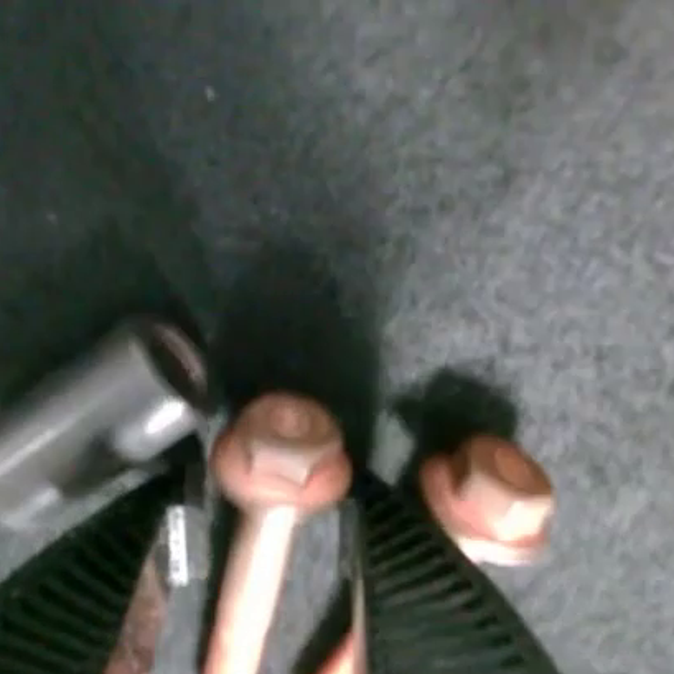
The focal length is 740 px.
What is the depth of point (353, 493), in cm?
11.8
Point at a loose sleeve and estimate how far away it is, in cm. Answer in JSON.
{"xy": [71, 435], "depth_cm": 11.1}
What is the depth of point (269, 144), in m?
0.096
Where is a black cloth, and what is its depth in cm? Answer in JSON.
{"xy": [590, 198], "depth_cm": 9.6}
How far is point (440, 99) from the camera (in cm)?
9.2
